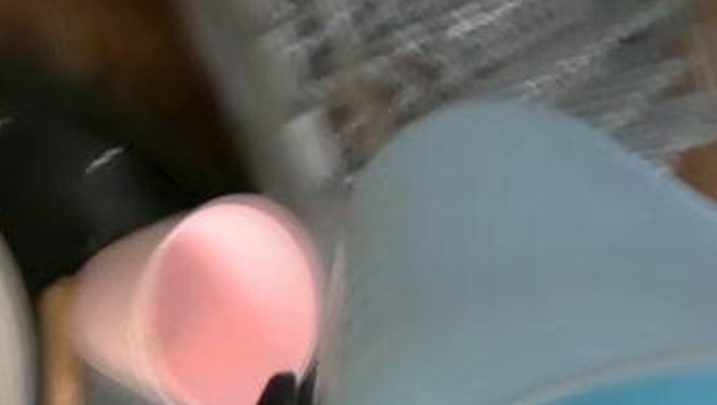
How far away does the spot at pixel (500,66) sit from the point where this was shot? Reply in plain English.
Around 53.2 centimetres.

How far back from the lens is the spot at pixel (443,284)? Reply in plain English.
That's 8.4 centimetres.

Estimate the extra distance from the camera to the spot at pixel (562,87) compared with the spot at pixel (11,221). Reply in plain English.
The gap is 32.2 centimetres.

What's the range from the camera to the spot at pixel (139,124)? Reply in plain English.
The camera is 30.3 centimetres from the spot at pixel (139,124).

